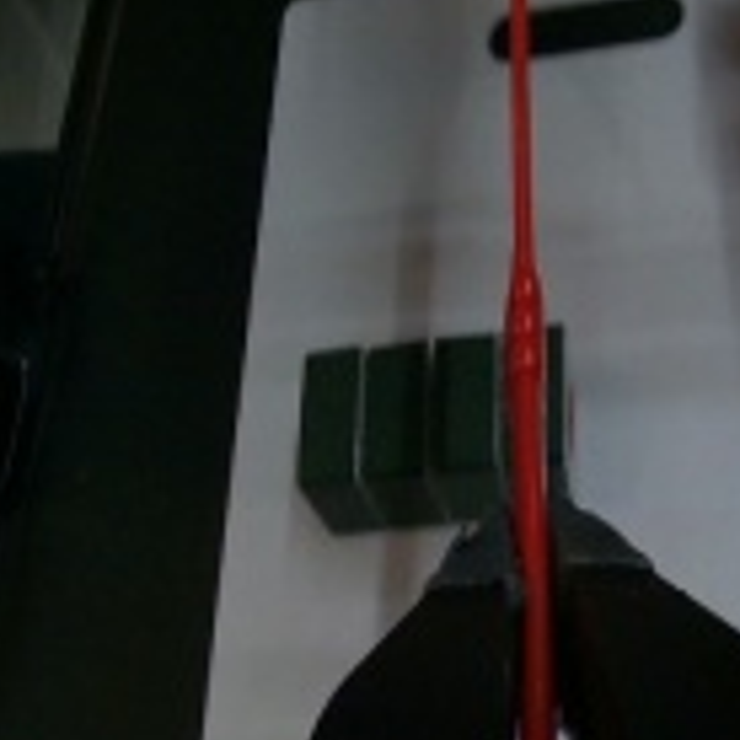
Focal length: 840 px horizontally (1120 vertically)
**Based on this photo, what's the distance between the point at [249, 254] and the point at [18, 313], in cm?**
10.0

**Based on this photo, what's the distance between the dark sushi at pixel [410, 431] and the point at [490, 109], in cm?**
10.9

**Based on this photo, what's the distance between the point at [281, 104] and the point at [672, 571], in cm?**
20.1

**Based on this photo, what's the distance between the point at [608, 201] and the point at [431, 249], in cm?**
6.4

**From this vantage point, how far off is the dark sushi at pixel [410, 431], in cm?**
25.6

**For this image, is the camera closer to the point at [281, 104] or not, when compared with the point at [672, 571]?**
no

